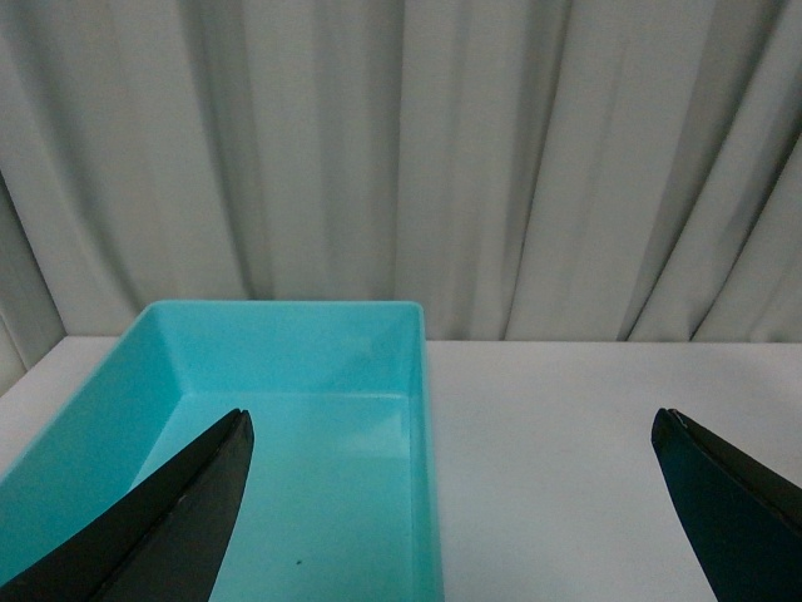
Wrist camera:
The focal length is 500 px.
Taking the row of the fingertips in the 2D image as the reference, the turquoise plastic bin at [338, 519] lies below it.
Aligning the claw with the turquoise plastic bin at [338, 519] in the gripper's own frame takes 55 mm to the left and 255 mm down.
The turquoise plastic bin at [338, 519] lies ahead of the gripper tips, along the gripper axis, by 167 mm.
